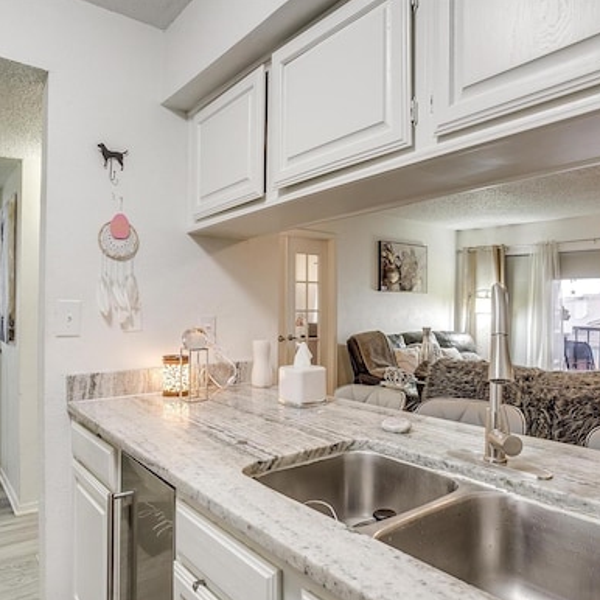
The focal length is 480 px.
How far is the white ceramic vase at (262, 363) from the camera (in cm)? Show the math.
Edge pixels: (261, 339), (261, 388)
True size ≈ 21.7 cm
Size in pixels = 388 - 339 = 49 px
Distance from the camera = focal length × true size / size in pixels = 480 × 21.7 / 49 = 212.6 cm
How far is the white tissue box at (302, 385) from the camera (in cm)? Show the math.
Edge pixels: (278, 386), (326, 386)
True size ≈ 17.3 cm
Size in pixels = 326 - 278 = 48 px
Distance from the camera = focal length × true size / size in pixels = 480 × 17.3 / 48 = 173.0 cm
